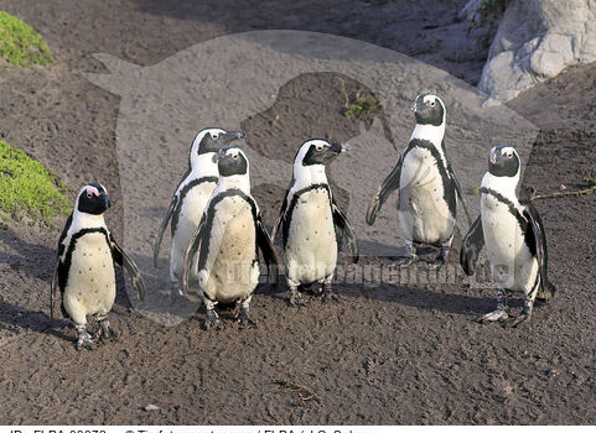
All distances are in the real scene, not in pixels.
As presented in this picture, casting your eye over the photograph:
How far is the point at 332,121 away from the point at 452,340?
14.2ft

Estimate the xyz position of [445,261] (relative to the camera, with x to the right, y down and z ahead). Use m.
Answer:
(1.11, 0.34, 6.44)

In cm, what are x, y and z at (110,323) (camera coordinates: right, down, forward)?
(-123, 71, 567)

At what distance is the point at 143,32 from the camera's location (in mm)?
12050

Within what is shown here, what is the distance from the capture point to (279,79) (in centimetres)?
1030

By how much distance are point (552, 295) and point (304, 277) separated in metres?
1.67

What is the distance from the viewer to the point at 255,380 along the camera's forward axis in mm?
5024

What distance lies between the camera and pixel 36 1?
13.2m

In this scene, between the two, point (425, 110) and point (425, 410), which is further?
point (425, 110)

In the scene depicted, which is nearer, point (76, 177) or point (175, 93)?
point (76, 177)

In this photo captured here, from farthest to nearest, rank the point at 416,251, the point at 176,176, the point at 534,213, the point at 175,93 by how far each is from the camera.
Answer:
the point at 175,93 > the point at 176,176 > the point at 416,251 > the point at 534,213

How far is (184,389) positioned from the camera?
195 inches

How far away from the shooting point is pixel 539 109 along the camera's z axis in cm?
896

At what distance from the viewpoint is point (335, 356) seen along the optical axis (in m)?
5.26

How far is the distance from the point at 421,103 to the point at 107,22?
7.58 metres

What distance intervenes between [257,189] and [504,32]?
13.1ft

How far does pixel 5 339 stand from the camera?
213 inches

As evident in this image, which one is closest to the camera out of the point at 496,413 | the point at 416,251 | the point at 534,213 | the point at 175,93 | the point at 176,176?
the point at 496,413

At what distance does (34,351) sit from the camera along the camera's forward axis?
5.29 meters

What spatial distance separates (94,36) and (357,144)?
4.95m

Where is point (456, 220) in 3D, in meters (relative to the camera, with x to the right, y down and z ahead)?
(1.25, 0.03, 6.70)

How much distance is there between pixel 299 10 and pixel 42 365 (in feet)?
28.4
